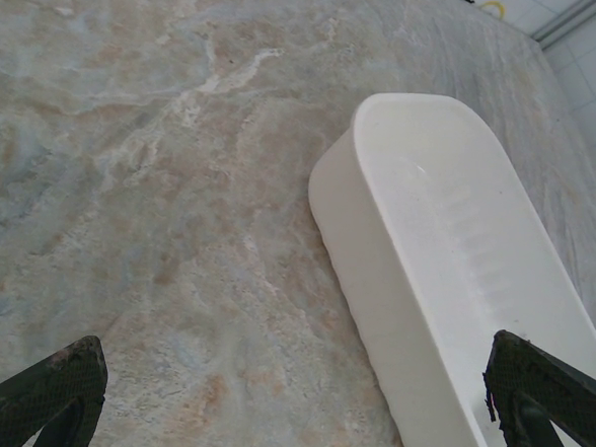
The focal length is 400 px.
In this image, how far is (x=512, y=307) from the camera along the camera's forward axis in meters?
0.308

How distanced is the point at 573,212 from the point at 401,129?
36.2 cm

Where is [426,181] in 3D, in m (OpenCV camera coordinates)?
(0.108, -0.035, 0.335)

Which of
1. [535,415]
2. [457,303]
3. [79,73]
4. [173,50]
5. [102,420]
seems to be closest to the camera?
[535,415]

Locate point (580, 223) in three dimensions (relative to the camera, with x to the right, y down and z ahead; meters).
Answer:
(0.360, 0.000, 0.507)

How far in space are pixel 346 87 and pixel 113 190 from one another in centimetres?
21.6

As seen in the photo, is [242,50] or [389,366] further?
[242,50]

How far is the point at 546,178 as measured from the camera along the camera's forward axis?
0.502 meters

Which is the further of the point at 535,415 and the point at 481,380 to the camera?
the point at 481,380

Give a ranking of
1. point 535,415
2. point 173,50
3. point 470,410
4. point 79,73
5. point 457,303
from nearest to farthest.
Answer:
point 535,415 → point 470,410 → point 79,73 → point 173,50 → point 457,303

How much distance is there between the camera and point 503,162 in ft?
0.979

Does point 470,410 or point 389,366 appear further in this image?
point 389,366

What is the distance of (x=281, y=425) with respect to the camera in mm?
198

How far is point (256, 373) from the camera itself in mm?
201

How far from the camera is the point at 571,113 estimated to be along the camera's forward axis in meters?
0.661

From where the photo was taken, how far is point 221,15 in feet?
0.926

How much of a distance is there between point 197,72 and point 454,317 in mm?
252

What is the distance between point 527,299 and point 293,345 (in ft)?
0.638

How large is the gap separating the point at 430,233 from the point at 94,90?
0.834 feet

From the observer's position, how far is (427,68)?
429 millimetres

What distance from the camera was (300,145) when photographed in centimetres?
27.9

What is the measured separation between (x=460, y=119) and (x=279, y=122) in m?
0.136

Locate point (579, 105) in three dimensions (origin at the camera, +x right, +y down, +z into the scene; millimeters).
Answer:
(523, -218, 738)
